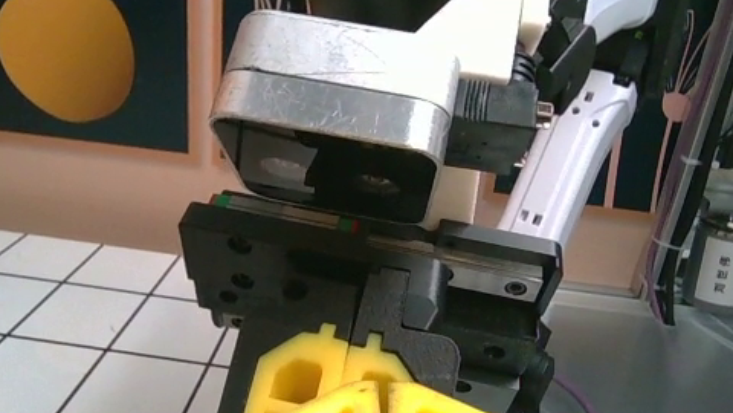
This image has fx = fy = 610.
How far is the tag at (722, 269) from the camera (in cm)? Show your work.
True size ≈ 7.8 cm
Edges: (715, 303), (729, 242)
Apparent size = sqrt((729 - 715)^2 + (303 - 242)^2) = 63 px
Depth = focal length * true size / apparent size = 610 * 7.8 / 63 = 75.5 cm
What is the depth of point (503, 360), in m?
0.175
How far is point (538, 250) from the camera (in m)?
0.159
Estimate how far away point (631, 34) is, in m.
0.444
